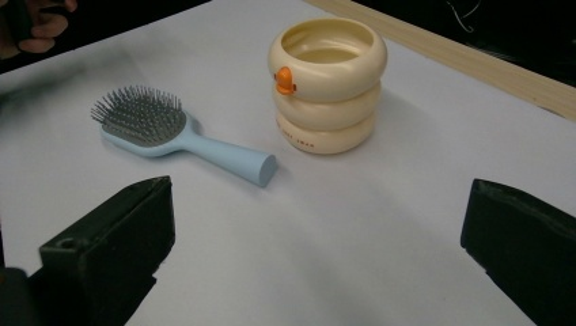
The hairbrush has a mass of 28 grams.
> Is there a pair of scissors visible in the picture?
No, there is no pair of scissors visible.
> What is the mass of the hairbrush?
The mass of the hairbrush is 28 grams.
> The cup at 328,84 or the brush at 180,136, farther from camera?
brush
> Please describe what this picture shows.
The picture shows a light blue hairbrush and a cream-coloured, ringed container with an orange beak on a white surface, with dark gripper jaws at the lower edges and part of a hand at the upper left.
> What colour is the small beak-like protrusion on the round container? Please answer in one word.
Orange
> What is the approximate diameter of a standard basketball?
About 24 centimetres
